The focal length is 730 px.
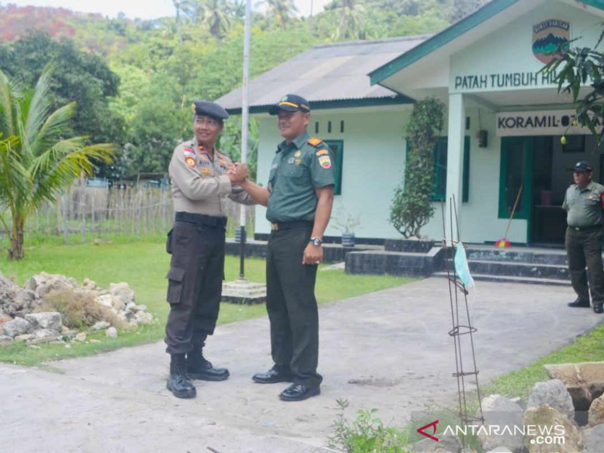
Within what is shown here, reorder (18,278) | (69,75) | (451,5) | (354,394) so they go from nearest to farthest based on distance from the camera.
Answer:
(354,394) → (18,278) → (69,75) → (451,5)

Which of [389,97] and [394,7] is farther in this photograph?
[394,7]

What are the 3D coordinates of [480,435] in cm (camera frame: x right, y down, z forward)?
(92, 108, 376)

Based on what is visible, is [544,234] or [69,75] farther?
[69,75]

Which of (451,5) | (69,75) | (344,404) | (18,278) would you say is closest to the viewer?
(344,404)

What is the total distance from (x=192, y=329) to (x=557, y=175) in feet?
45.2

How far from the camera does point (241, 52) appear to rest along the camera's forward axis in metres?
36.6

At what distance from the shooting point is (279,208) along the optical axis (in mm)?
5146

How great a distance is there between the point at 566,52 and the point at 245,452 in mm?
3768

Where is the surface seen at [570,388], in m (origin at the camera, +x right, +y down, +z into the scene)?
(1.59, 0.96, 4.30)

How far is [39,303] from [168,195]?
13677 millimetres

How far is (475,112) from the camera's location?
48.3ft

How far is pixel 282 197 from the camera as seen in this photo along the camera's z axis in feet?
16.9

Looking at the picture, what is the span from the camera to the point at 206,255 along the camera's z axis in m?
5.26

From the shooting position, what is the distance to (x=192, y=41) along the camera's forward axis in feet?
207

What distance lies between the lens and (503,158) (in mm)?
14553

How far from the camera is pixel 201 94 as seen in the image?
37731mm

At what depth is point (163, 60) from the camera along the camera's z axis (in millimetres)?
52708

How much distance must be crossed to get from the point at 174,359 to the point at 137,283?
6188 millimetres

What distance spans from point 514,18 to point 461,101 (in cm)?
160

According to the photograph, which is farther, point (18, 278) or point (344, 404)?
point (18, 278)

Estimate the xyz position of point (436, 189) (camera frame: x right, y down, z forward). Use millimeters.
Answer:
(2774, -755, 15040)

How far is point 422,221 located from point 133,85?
38.7m
